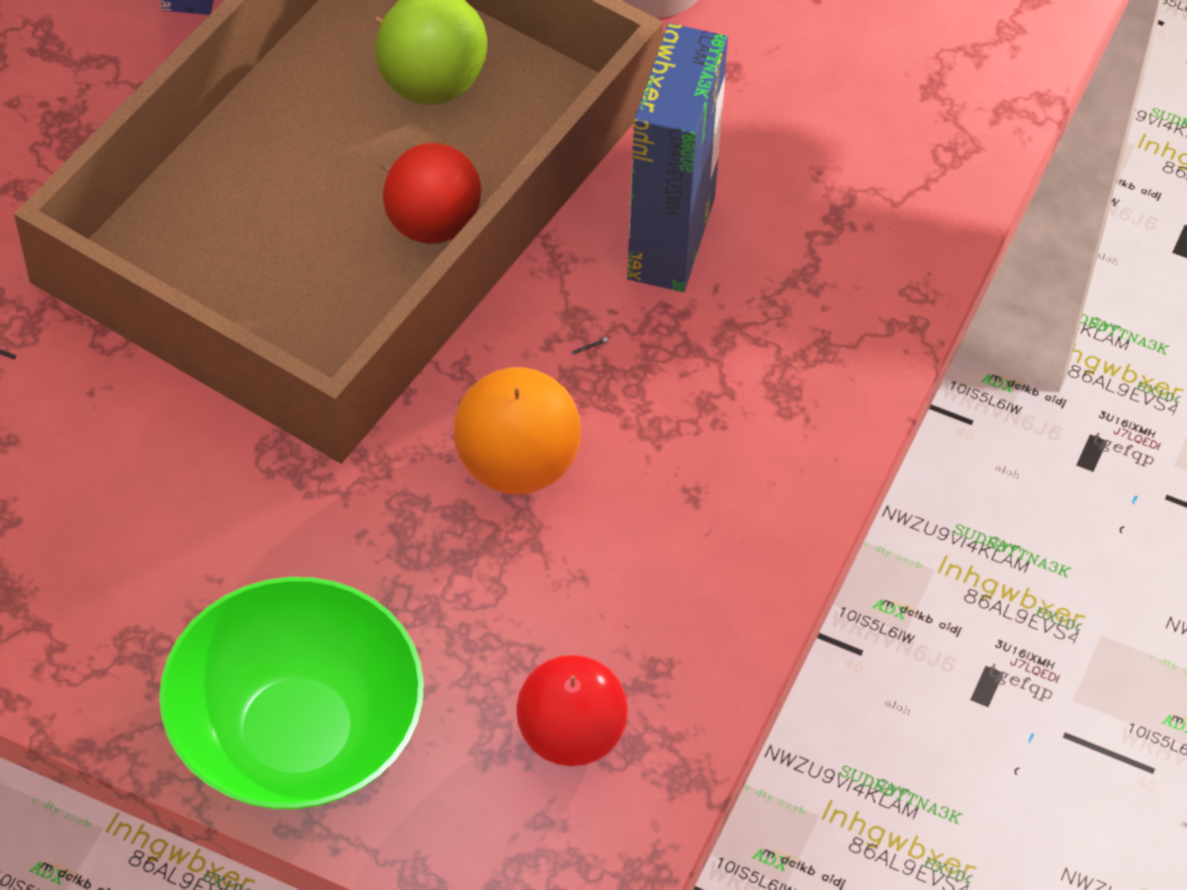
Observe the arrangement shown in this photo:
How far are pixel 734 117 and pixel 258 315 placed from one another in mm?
369

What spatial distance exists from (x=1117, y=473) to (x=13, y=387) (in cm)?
113.0

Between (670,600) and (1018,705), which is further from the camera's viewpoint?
(1018,705)

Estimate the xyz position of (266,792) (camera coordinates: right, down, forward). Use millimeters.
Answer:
(-196, 209, 1818)

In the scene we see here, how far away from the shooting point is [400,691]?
1842 millimetres

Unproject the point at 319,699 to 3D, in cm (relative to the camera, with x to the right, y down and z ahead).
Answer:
(-16.9, 15.7, 186.4)

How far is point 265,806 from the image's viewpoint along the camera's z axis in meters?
1.775

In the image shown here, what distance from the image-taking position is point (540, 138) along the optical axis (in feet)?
6.935

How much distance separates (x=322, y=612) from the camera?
6.131 feet

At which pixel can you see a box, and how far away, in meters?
(676, 156), 1.929 meters

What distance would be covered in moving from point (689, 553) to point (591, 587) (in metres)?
0.068

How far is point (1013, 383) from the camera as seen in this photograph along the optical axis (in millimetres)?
2784

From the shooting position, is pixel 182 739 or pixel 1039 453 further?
pixel 1039 453

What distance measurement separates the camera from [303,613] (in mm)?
1870

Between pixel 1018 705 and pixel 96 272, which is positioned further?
pixel 1018 705

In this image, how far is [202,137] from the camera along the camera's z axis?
2.109 metres

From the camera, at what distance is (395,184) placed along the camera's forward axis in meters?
2.018

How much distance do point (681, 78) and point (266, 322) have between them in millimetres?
327
